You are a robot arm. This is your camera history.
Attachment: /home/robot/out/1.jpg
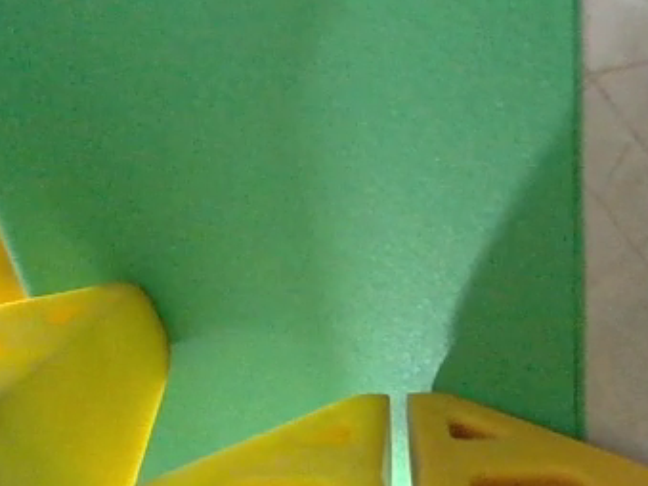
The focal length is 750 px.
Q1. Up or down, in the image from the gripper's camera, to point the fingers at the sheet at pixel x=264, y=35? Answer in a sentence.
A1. To aim directly at the sheet at pixel x=264, y=35, the end effector must shift, in its own camera frame, up.

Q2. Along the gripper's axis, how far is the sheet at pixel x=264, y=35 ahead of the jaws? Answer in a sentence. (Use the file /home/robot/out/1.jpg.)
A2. The forward distance from the fingertips along the gripper's pointing direction to the sheet at pixel x=264, y=35 is 0.4 inches.

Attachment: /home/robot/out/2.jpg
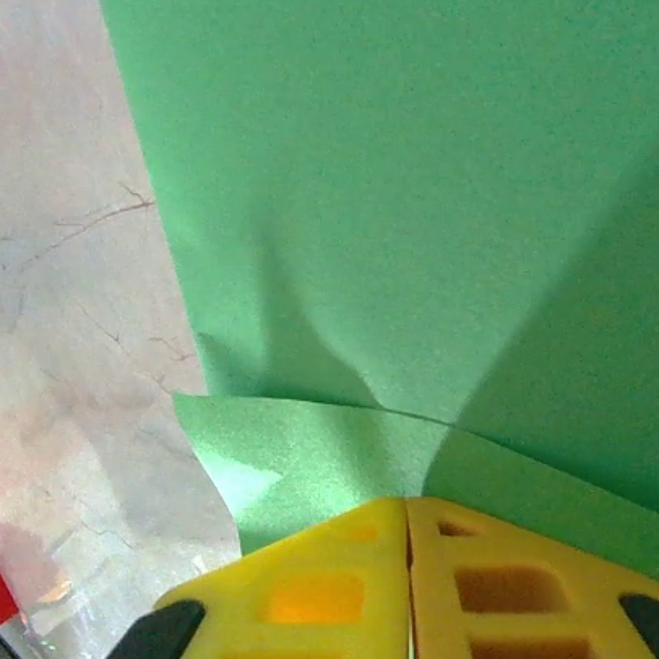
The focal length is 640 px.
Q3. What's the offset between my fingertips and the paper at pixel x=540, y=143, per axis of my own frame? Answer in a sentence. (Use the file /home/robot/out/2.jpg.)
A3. For the tool tip to get to the paper at pixel x=540, y=143, move it 0.5 inches to the right, 2.3 inches up and 0.3 inches back.

